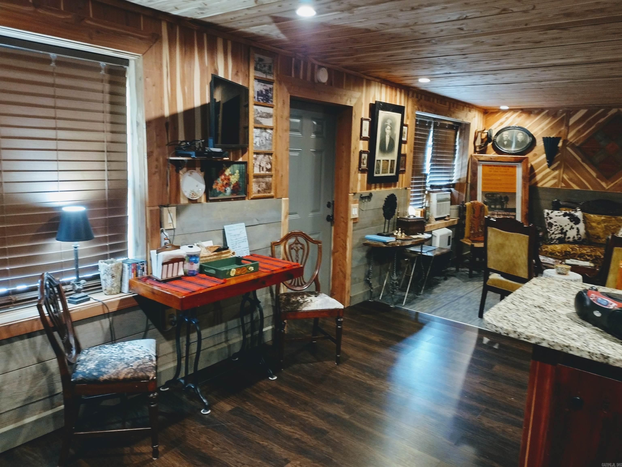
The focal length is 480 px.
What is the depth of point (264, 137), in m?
3.73
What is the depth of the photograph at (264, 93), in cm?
367.7
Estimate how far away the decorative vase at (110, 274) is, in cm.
300.1
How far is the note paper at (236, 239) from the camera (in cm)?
362.6
